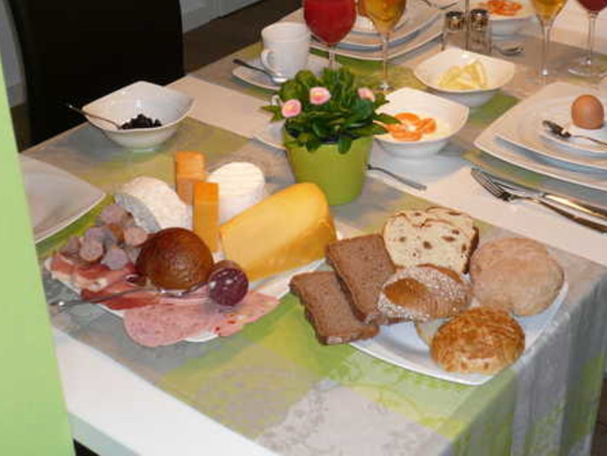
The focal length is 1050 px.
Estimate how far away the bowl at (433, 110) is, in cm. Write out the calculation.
Opposite edges: (381, 110), (469, 110)
Actual span: about 12.1 cm
Span in the image = 469 - 381 = 88 px
Depth = focal length * actual span / span in the image = 1050 * 12.1 / 88 = 144.4 cm
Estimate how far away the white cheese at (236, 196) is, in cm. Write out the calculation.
Opposite edges: (218, 195), (266, 181)
Actual span: about 6.2 cm
Span in the image = sqrt((266 - 218)^2 + (195 - 181)^2) = 50 px
Depth = focal length * actual span / span in the image = 1050 * 6.2 / 50 = 130.2 cm
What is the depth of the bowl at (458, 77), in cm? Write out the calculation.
Opposite edges: (416, 65), (504, 87)
Actual span: about 14.2 cm
Span in the image = sqrt((504 - 416)^2 + (87 - 65)^2) = 91 px
Depth = focal length * actual span / span in the image = 1050 * 14.2 / 91 = 163.8 cm
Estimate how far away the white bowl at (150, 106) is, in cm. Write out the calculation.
Opposite edges: (104, 134), (188, 94)
Actual span: about 13.3 cm
Span in the image = sqrt((188 - 104)^2 + (134 - 94)^2) = 93 px
Depth = focal length * actual span / span in the image = 1050 * 13.3 / 93 = 150.2 cm
